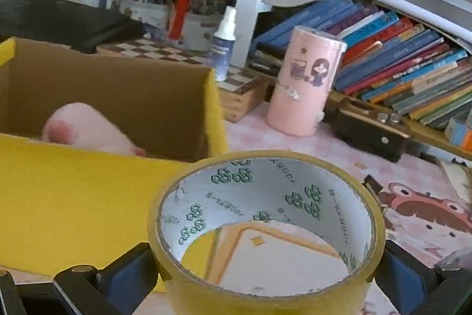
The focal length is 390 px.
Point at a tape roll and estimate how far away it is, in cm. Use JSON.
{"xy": [296, 189], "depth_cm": 16.6}
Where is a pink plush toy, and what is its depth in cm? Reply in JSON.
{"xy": [77, 125], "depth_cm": 31.4}
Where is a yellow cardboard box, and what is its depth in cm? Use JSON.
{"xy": [1, 196], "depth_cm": 21.0}
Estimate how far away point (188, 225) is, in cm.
15.4
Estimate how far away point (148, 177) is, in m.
0.222
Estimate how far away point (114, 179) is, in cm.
21.9
